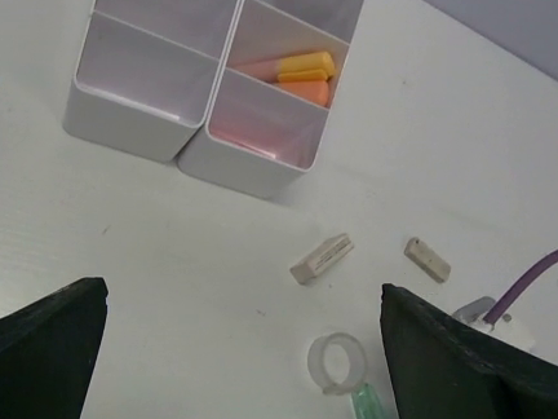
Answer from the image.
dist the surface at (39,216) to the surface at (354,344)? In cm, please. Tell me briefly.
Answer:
Straight-line distance, the surface at (39,216) to the surface at (354,344): 28.3cm.
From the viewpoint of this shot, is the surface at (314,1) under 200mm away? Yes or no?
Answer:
No
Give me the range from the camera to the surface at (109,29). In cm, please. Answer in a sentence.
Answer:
Relative to the camera, the surface at (109,29) sits at a depth of 34.6cm.
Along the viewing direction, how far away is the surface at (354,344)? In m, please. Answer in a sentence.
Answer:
The distance between the lens and the surface at (354,344) is 0.452m.
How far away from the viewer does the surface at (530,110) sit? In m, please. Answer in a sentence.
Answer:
The camera is separated from the surface at (530,110) by 0.721m.
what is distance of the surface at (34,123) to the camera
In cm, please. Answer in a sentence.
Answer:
Looking through the camera, the surface at (34,123) is about 38.2cm away.
